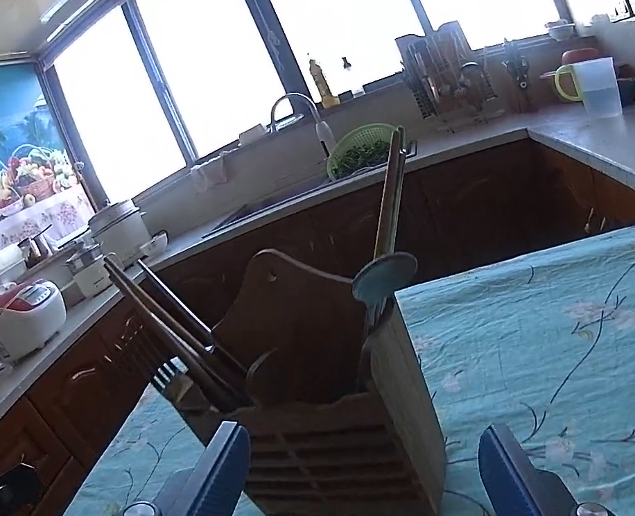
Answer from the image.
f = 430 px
From the camera's point of view, is the point at <457, 188> more than 8 ft away?

no

Compared with the point at <213, 12>, is the point at <109, 512> closer to the camera?

yes

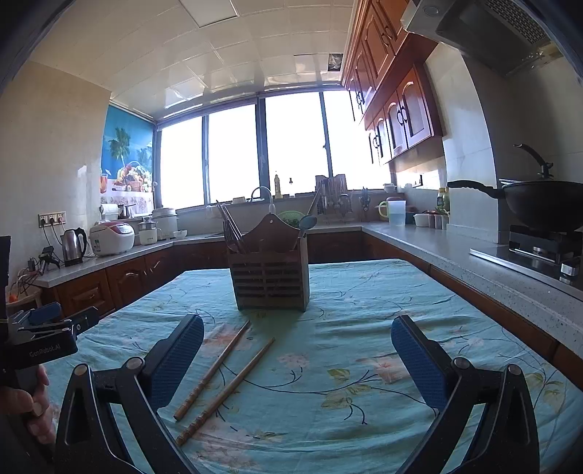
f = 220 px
From the camera's point of view, is the point at <234, 68> more than 3 ft away?

yes

Compared with the point at <444, 148>, is the point at <267, 306> closer to the camera?

yes

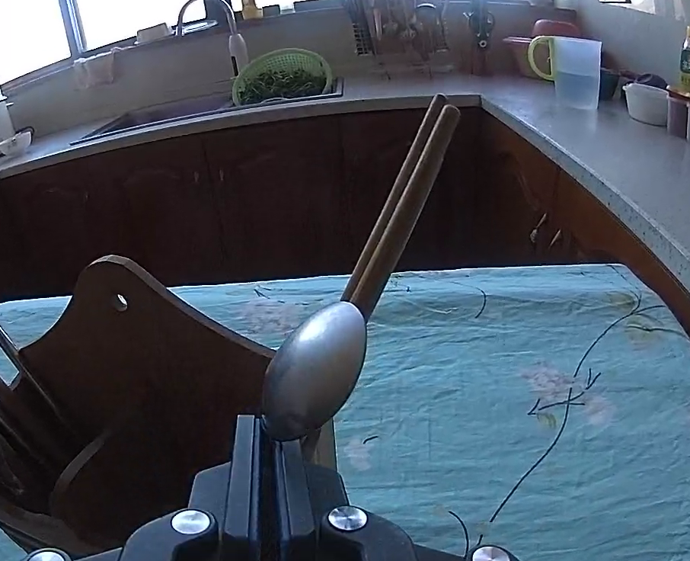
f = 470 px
From the camera's point of view, is the point at <105, 6> more than 10 ft away?

no

Compared with the point at <626, 105>, is the point at <241, 243> closer to the camera?

no

